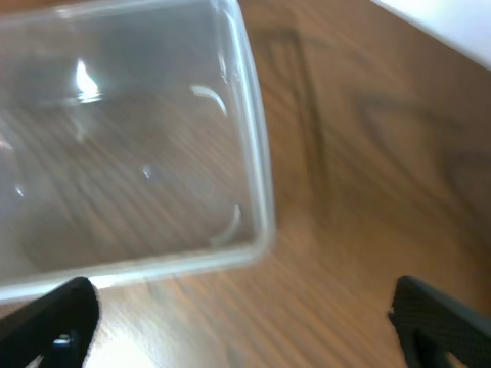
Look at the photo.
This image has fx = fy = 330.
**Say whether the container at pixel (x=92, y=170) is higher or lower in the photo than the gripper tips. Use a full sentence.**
The container at pixel (x=92, y=170) is higher in the photo.

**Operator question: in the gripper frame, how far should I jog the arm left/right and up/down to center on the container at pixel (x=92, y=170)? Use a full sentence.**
The sideways and vertical offset from the gripper's axis to the container at pixel (x=92, y=170) is 0.134 metres left and 0.043 metres down.

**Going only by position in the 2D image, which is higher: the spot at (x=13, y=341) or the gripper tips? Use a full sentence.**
In the 2D image, the gripper tips appear higher than the spot at (x=13, y=341).

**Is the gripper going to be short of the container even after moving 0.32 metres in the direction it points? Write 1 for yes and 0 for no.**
0

